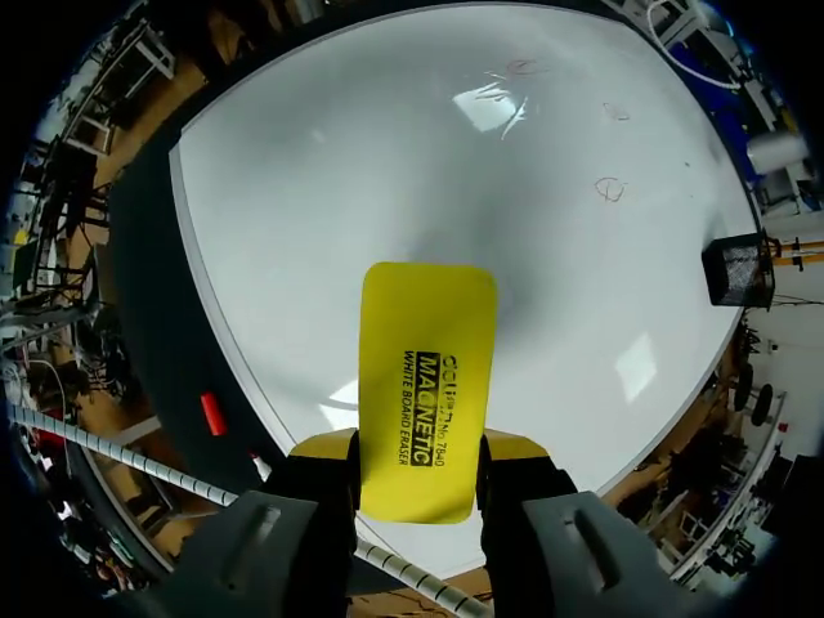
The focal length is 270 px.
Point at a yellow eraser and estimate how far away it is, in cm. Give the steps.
Location: (428, 314)
Edges: (360, 390), (487, 396)
Size in the image = √((487 - 360)² + (396 - 390)²) = 127 px
Actual size ≈ 4.3 cm
Depth = focal length × actual size / size in the image = 270 × 4.3 / 127 = 9.1 cm
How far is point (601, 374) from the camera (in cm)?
18.4
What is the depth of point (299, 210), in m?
0.175
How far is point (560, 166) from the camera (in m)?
0.178
